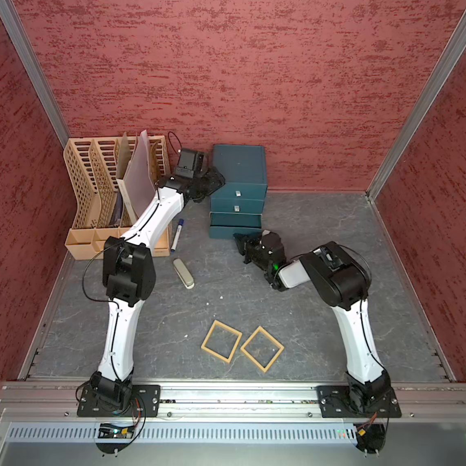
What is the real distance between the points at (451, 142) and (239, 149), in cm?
64.1
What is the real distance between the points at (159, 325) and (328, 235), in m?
0.684
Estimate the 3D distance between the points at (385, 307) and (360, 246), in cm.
23.4
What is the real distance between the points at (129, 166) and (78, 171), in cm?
32.0
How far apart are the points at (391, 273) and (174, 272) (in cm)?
73.6
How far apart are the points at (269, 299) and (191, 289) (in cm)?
25.3
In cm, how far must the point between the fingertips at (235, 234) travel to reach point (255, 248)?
12.5
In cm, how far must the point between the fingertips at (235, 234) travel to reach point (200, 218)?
16.9
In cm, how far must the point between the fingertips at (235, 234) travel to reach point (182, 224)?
21.0
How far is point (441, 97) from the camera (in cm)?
90.1
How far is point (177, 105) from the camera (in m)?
0.973
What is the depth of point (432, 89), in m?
0.907
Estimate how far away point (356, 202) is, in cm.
120.9
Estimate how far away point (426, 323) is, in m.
0.946
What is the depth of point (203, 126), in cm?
103.2
